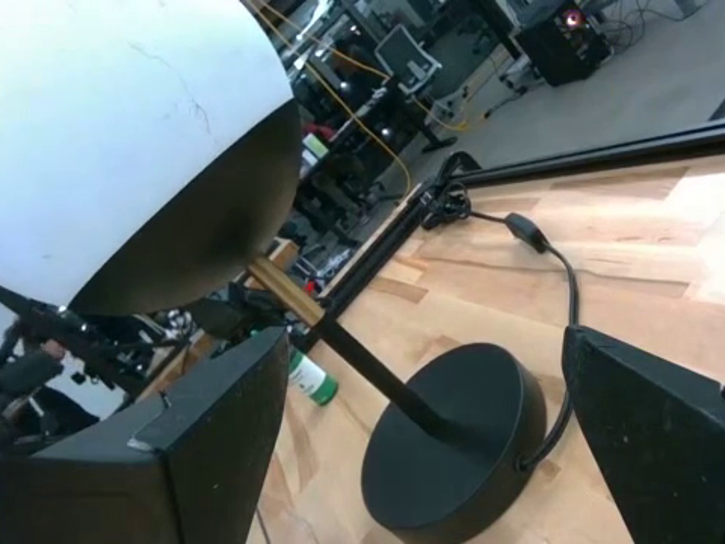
### Need depth of the spot at pixel (568, 154) from the camera. Tell me briefly.
Somewhere near 20.9 in.

### What distance separates the spot at pixel (502, 302) from the spot at pixel (426, 392)? Tell me briefly.
Best guess: 4.7 in.

### Which has more distance from the camera: the spot at pixel (526, 174) or the spot at pixel (577, 228)? Tell me briefly.
I think the spot at pixel (526, 174).

### From the camera, how far is the spot at pixel (502, 302)? Tell me briefly.
Roughly 17.9 in.

### Given 200 in, is the spot at pixel (644, 109) nearer the camera than that? (yes/no)
Yes.

### Guess how far the spot at pixel (600, 62) is from the lens. Tell me briefly.
135.2 in from the camera.

### What's the distance from my viewpoint to the spot at pixel (426, 392)? Tell me briefly.
That's 15.6 in.

### What is the distance between the spot at pixel (577, 228) and the spot at pixel (526, 174), measured point to point? Tell me briefly.
Close to 6.9 in.

